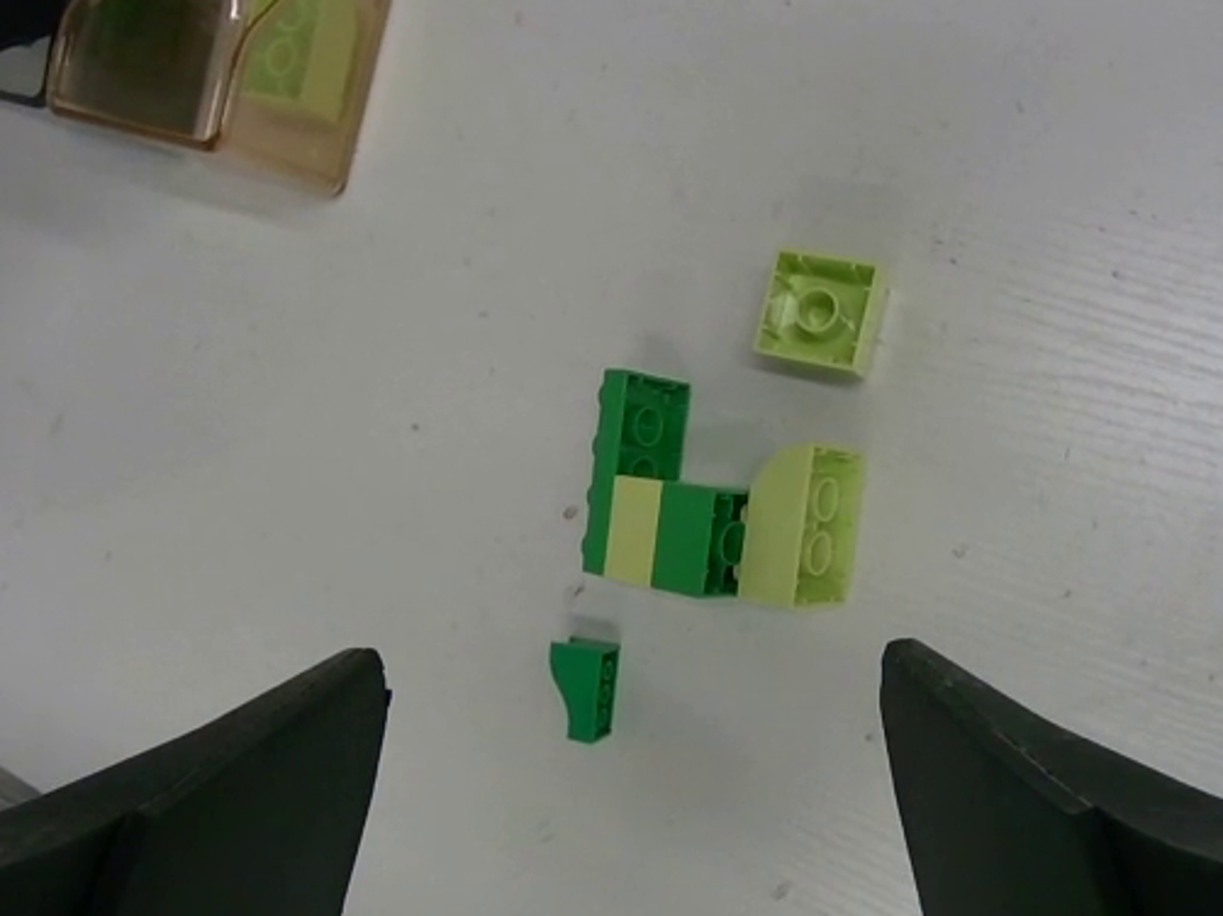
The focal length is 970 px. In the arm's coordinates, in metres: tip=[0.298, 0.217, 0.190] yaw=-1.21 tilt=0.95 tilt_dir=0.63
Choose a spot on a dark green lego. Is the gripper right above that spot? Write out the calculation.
Dark green lego: pixel (581, 661)
Where the gripper would land: (832, 615)
Gap right in the image ~ -0.080 m
Gap up in the image ~ -0.015 m
Image right, in the arm's axes = (cos(yaw), sin(yaw)) = (cos(-1.21), sin(-1.21)) = (0.353, -0.936)
Image up, in the arm's axes = (-sin(yaw), cos(yaw)) = (0.936, 0.353)
Move = gap right * image right + gap up * image up = -0.080 * (0.353, -0.936) + (-0.015) * (0.936, 0.353) = (-0.042, 0.070) m
Goal = tip + move = (0.298, 0.217) + (-0.042, 0.070) = (0.256, 0.287) m
Distance to move = sqrt((-0.042)**2 + 0.070**2) = 0.082 m
Lined up (within 0.02 m)? 0.082 >= 0.02, so no
